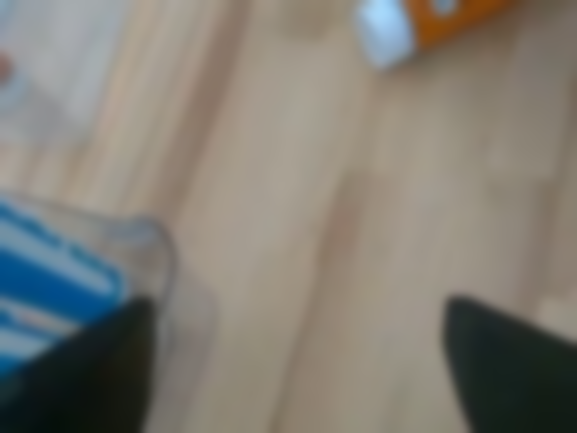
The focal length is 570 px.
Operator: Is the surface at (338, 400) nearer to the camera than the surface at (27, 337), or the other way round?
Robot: The surface at (27, 337).
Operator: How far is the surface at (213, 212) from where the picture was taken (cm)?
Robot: 42.2cm.
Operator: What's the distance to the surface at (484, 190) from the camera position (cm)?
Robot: 38.8cm.
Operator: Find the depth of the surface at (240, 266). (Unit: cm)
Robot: 40.2cm.
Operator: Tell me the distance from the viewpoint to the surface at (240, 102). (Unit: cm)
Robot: 45.2cm.
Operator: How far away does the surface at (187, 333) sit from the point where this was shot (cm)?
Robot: 39.2cm.
